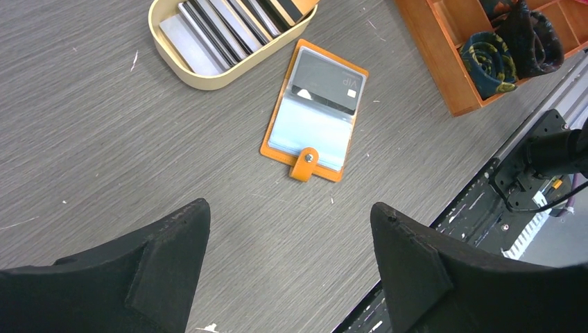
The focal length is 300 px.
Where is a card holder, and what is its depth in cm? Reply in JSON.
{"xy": [305, 163], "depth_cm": 33.7}
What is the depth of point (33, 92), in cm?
28.8
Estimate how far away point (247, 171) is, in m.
0.34
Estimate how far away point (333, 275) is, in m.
0.35
